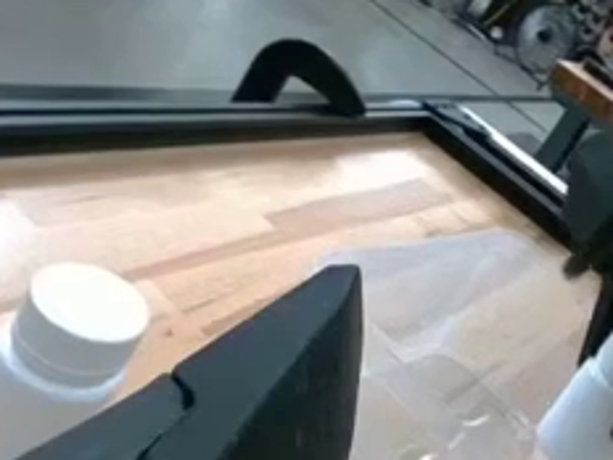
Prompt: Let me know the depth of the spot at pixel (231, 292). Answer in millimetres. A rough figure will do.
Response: 455

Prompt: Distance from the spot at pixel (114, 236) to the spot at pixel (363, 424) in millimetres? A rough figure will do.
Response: 153

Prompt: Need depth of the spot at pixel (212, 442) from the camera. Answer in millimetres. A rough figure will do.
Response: 67

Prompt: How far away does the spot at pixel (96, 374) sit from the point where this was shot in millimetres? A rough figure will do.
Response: 276

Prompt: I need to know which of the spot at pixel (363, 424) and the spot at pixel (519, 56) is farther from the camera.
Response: spot at pixel (519, 56)

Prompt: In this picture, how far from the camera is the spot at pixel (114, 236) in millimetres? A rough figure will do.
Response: 448

